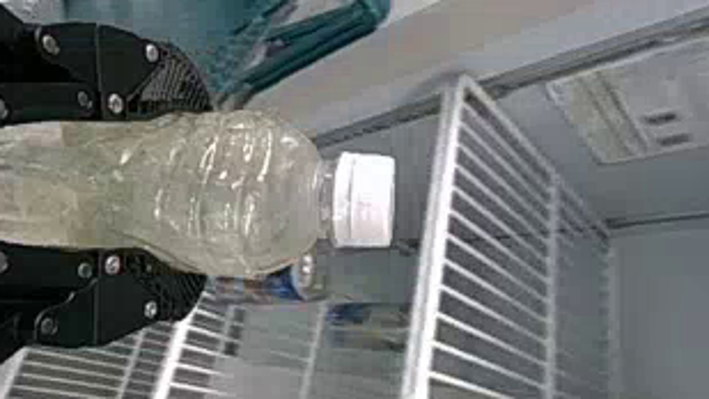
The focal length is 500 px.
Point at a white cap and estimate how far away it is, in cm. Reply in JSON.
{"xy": [363, 186], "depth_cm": 16.2}
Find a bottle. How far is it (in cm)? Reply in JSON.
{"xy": [209, 189], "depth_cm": 14.8}
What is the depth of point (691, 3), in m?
0.283
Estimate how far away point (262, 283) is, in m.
0.432
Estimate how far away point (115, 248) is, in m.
0.141
